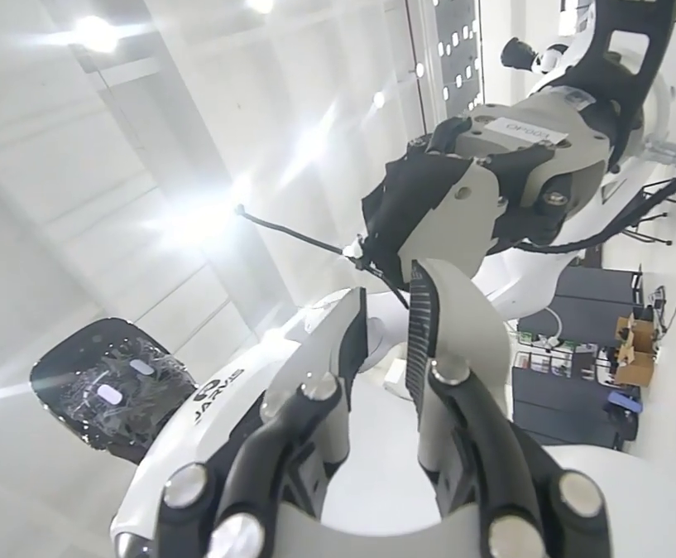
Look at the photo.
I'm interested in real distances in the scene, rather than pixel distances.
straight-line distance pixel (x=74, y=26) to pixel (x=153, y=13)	73 centimeters
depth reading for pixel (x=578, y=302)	433 centimeters
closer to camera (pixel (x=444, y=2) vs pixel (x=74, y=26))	Pixel (x=74, y=26)
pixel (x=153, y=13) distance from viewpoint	414 centimeters
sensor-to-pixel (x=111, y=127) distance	419 centimeters
